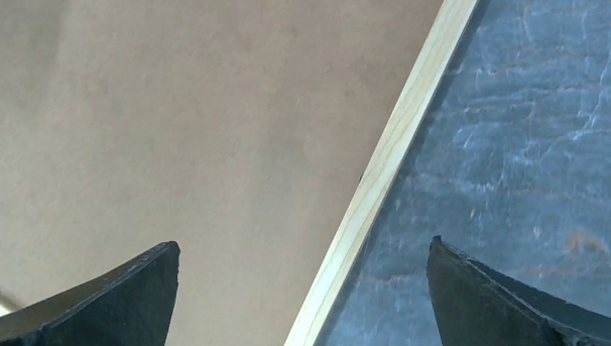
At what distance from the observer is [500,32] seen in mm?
233

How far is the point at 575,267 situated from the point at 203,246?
207mm

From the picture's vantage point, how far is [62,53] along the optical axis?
302mm

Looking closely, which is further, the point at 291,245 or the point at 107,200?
the point at 107,200

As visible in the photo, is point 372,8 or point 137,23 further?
point 137,23

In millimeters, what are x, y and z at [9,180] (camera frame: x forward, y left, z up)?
(313, 214, -5)

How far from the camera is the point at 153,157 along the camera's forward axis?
0.918ft

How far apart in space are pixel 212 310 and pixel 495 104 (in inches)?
7.94

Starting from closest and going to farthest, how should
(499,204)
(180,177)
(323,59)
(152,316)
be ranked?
(152,316) → (499,204) → (323,59) → (180,177)

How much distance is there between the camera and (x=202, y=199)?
27.0 centimetres

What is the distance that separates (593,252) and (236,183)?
0.196 meters

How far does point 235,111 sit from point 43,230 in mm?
166

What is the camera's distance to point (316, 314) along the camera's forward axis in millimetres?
242

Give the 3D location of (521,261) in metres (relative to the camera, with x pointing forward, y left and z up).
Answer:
(0.224, -0.113, -0.046)

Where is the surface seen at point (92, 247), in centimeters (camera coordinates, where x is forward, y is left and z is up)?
(29.1, 14.4, -5.1)

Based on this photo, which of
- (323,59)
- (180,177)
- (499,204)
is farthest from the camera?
(180,177)

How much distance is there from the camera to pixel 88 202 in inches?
11.54

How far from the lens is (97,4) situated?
29.5 centimetres

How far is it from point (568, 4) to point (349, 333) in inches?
8.24

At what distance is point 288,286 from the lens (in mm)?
252

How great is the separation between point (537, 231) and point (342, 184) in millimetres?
105

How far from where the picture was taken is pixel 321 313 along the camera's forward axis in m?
0.244
